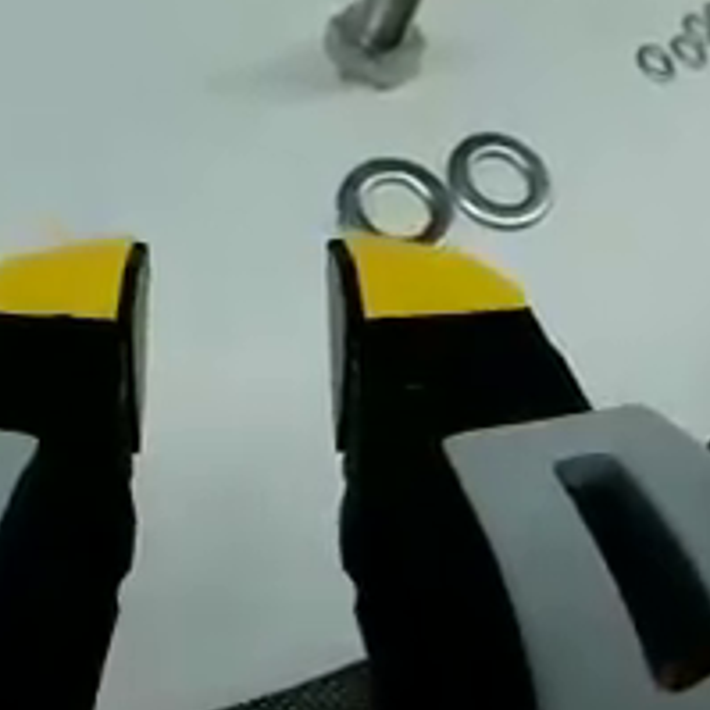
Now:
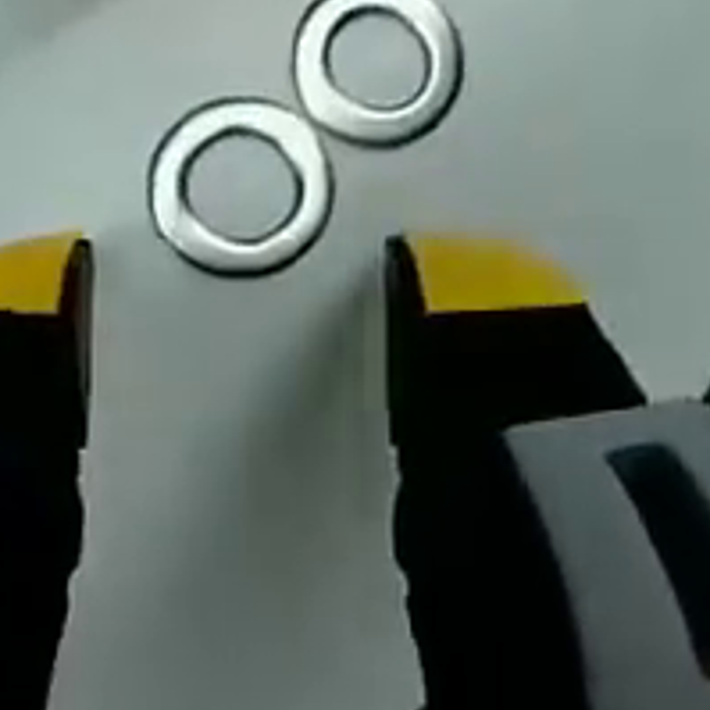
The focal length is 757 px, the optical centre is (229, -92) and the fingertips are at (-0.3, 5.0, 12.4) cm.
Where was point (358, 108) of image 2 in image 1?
[480, 201]
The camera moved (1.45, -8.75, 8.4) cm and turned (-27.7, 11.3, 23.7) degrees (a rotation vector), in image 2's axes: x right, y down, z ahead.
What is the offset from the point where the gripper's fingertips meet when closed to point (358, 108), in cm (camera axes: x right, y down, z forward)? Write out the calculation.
In image 1: (480, 201)
Lens distortion: significant, but it mostly cancels in the depth
With the camera's turn undone = (480, 201) rotated by (27.7, -11.3, -23.7) degrees = (333, -259)
Shift in y = -259 - 108 = -367 px
Pixels from centre = -259 - (-92) = -167 px
Depth = (focal length * move down - pixels from centre * move ahead) / shift = (757 * (-8.75) - (-167) * 8.4) / (-367) = (-6623.75 - (-1402.8)) / (-367) = -5220.95 / (-367) = 14.2 cm
Right of the camera ~ 2.5 cm
Down from the camera ~ 3.9 cm
Offset = (right, down, depth) - fingertips = (2.5, 3.9, 14.2) - (-0.3, 5.0, 12.4) = (2.8, -1.1, 1.8) cm
If I closed now, would that point be between the fingertips? no
